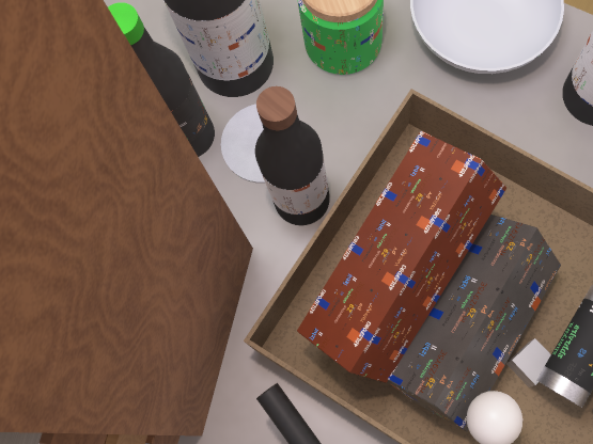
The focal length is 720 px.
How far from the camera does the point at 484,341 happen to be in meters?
0.637

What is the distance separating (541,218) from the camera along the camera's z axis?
74.8 cm

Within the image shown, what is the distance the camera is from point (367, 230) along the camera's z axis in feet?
2.090

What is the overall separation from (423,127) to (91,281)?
0.477 m

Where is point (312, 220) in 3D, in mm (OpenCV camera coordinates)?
(17, -2, 764)

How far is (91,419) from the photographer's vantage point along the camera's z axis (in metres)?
0.434

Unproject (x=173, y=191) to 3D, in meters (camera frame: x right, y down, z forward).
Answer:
(-0.081, -0.020, 0.491)

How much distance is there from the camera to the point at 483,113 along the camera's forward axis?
2.597 feet

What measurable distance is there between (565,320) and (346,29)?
0.368m

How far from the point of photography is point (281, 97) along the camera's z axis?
1.849 ft

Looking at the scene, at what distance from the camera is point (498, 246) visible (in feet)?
2.168

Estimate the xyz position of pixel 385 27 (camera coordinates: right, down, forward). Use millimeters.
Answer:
(102, -225, 834)

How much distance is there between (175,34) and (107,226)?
1.668 ft

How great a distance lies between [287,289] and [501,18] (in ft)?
1.324

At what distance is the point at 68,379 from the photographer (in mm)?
392

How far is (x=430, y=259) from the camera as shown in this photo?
2.003 ft
